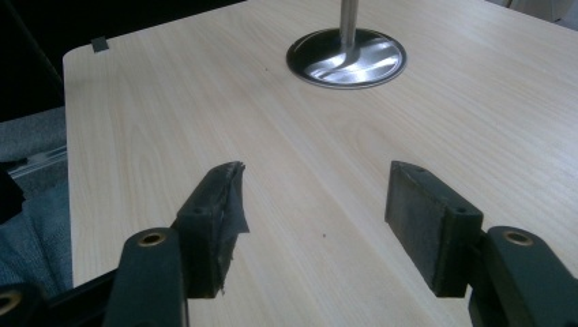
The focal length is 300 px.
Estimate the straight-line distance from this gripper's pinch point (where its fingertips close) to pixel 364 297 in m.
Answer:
0.111

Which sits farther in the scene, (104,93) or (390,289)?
(104,93)

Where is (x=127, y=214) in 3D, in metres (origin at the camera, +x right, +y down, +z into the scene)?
(-0.129, 0.041, 0.236)

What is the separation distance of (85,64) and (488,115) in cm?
48.8

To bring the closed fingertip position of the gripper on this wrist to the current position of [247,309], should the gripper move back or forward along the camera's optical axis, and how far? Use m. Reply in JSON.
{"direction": "forward", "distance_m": 0.071}

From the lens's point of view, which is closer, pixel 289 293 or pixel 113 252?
pixel 289 293

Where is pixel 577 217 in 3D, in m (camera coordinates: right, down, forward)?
(0.204, 0.038, 0.208)

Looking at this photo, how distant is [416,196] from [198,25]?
0.467 meters

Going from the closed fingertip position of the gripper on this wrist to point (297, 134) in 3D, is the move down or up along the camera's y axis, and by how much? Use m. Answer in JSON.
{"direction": "up", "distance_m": 0.034}

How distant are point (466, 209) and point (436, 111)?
254 millimetres

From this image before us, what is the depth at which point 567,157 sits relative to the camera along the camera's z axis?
0.244 m

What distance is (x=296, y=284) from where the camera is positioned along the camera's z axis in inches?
7.55

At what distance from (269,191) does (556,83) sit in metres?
0.323

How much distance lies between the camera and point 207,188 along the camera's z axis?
8.1 centimetres

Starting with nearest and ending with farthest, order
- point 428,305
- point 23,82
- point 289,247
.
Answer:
point 428,305 → point 289,247 → point 23,82

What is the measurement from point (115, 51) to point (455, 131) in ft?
1.463

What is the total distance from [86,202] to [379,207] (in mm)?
239

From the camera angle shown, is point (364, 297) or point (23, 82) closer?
point (364, 297)

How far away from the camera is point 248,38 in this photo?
41.6 cm

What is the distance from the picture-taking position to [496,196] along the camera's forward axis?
224 mm

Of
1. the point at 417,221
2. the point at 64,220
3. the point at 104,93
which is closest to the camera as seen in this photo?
the point at 417,221

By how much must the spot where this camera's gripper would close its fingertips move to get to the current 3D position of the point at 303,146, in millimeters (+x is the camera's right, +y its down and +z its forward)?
(5, -22, 160)

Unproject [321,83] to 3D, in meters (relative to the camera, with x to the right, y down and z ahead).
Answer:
(0.036, -0.088, 0.329)

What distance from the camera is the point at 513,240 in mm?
64

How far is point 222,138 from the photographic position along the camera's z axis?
287 mm

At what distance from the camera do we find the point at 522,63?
13.27 inches

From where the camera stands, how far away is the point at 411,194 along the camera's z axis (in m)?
0.086
